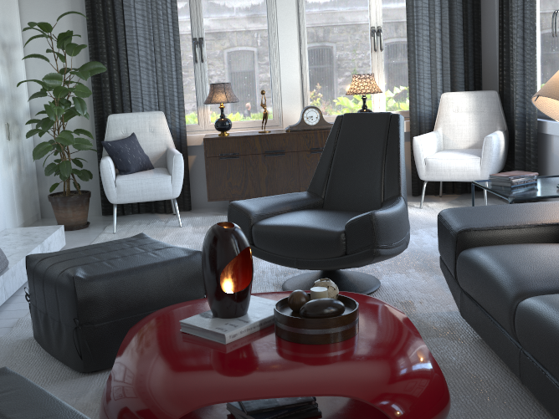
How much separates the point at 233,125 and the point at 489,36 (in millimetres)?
2164

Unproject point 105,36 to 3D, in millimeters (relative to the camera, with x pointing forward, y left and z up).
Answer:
(5685, 1350, 1347)

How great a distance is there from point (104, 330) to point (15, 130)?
10.7ft

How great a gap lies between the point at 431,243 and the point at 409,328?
223 cm

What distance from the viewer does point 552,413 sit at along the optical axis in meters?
2.10

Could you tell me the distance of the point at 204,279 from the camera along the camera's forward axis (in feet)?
7.20

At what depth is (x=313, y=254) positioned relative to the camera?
3302mm

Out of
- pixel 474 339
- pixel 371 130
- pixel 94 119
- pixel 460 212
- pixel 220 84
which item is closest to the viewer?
pixel 474 339

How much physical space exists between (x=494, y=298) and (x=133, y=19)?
4107mm

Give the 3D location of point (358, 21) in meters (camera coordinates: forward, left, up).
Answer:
(5.89, -0.63, 1.50)

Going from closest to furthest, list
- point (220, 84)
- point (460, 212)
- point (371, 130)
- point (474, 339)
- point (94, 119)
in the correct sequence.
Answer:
1. point (474, 339)
2. point (460, 212)
3. point (371, 130)
4. point (220, 84)
5. point (94, 119)

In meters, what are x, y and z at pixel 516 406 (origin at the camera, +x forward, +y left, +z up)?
(2.27, -0.71, -0.59)

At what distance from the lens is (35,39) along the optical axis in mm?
5776

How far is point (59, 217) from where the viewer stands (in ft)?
17.8

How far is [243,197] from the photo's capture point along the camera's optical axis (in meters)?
5.58

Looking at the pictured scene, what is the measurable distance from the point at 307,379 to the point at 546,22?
166 inches

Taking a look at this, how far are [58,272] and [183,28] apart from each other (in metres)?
3.50

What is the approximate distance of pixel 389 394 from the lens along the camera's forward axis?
6.06ft

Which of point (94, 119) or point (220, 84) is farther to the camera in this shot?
point (94, 119)

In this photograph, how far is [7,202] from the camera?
5226mm

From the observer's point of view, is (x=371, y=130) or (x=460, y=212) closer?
(x=460, y=212)

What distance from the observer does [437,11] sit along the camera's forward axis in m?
5.79

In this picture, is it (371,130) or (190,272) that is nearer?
(190,272)
